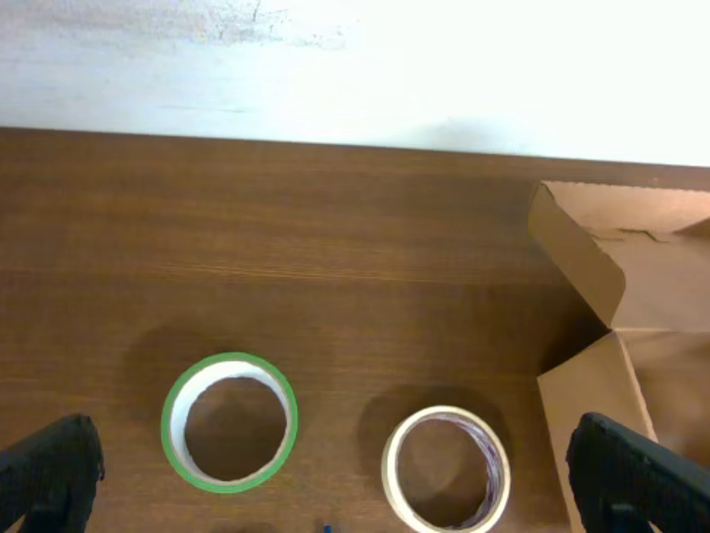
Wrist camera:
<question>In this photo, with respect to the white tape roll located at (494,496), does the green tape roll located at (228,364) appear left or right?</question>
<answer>Left.</answer>
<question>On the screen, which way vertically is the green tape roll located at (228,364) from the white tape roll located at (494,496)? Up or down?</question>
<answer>Up.</answer>
